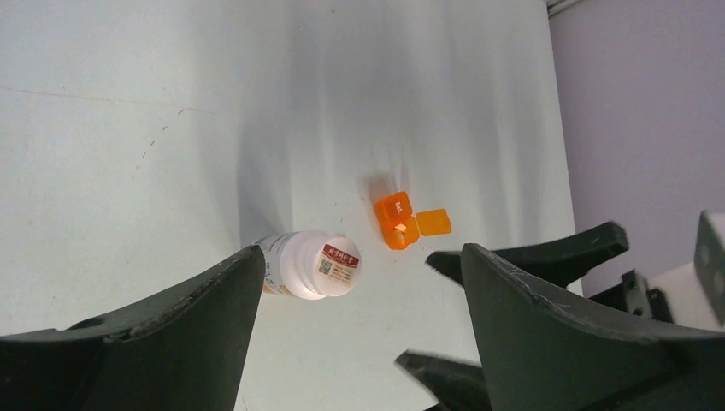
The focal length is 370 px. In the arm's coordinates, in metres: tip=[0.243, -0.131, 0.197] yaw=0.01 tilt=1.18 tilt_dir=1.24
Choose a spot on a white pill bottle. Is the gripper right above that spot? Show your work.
White pill bottle: at (310, 257)
Spot straight below the gripper: (215, 265)
Gap right in the image ≈ 0.029 m
Gap up in the image ≈ 0.003 m
Image right, in the arm's axes = (cos(yaw), sin(yaw)) = (cos(0.01), sin(0.01)) = (1.000, 0.010)
Image up, in the arm's axes = (-sin(yaw), cos(yaw)) = (-0.010, 1.000)
Move = gap right × image right + gap up × image up = 0.029 × (1.000, 0.010) + 0.003 × (-0.010, 1.000) = (0.029, 0.003) m
Goal = tip + move = (0.243, -0.131) + (0.029, 0.003) = (0.272, -0.128) m
Distance to move = √(0.029² + 0.003²) = 0.029 m
Lined up (within 0.02 m)? 0.029 ≥ 0.02, so no
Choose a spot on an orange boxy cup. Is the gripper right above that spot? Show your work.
Orange boxy cup: at (403, 227)
Spot straight below the gripper: (215, 265)
Gap right in the image ≈ 0.193 m
Gap up in the image ≈ 0.043 m
Image right, in the arm's axes = (cos(yaw), sin(yaw)) = (cos(0.01), sin(0.01)) = (1.000, 0.010)
Image up, in the arm's axes = (-sin(yaw), cos(yaw)) = (-0.010, 1.000)
Move = gap right × image right + gap up × image up = 0.193 × (1.000, 0.010) + 0.043 × (-0.010, 1.000) = (0.193, 0.045) m
Goal = tip + move = (0.243, -0.131) + (0.193, 0.045) = (0.436, -0.086) m
Distance to move = √(0.193² + 0.045²) = 0.198 m
Lined up (within 0.02 m)? 0.198 ≥ 0.02, so no
